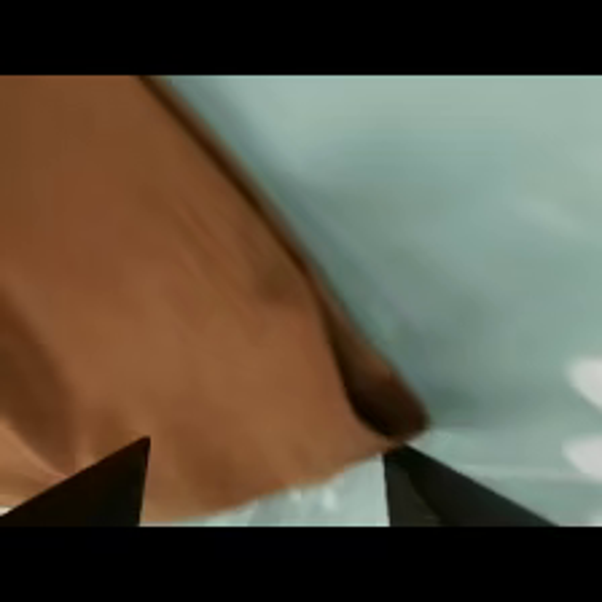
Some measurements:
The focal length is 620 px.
Say which is nearer to the lens: the surface at (264, 143) or the surface at (399, 455).
(A) the surface at (264, 143) (B) the surface at (399, 455)
(A)
Would the surface at (108, 130) be farther from the viewpoint than the surface at (25, 243)?
(A) Yes (B) No
(B)
Give me the range from the camera to the surface at (477, 275).
(A) 14 cm (B) 3 cm (C) 7 cm
(A)
I need to know if the surface at (251, 353) is closer than 38 cm to the camera.
(A) Yes (B) No
(A)
Is the surface at (495, 452) in excess of 8.7 cm from the lens?
(A) Yes (B) No
(A)
